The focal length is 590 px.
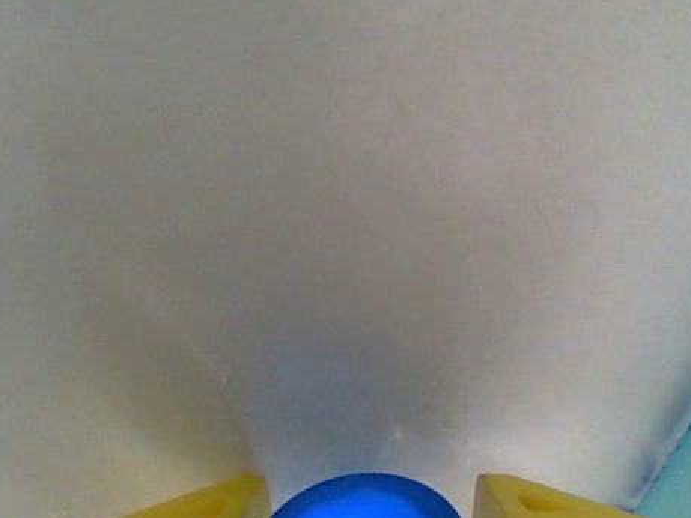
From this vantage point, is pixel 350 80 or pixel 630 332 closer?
pixel 350 80

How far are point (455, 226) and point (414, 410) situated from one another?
1.23 inches

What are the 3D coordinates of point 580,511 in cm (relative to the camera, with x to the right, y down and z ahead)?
(3.0, 3.3, 7.4)

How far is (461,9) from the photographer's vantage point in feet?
0.226

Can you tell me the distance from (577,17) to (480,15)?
1.3 cm

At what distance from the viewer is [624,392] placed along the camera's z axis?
10.3cm

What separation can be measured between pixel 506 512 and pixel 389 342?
28 millimetres

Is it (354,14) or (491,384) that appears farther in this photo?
(491,384)

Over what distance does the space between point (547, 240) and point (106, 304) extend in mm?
60

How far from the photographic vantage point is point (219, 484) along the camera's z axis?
0.088m

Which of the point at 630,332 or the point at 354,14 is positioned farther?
the point at 630,332

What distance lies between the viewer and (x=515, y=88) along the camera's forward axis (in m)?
0.074

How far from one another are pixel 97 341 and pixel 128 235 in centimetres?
1.5

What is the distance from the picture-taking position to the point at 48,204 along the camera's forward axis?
67 millimetres

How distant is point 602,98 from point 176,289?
61 mm

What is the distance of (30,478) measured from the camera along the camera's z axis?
81mm

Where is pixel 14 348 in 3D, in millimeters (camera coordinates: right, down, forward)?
(-41, 11, 73)

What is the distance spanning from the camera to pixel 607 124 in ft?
0.261

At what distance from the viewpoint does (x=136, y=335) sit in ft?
0.250

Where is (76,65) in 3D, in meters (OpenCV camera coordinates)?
(-0.028, -0.020, 0.062)

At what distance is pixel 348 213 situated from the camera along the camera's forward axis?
0.250 feet
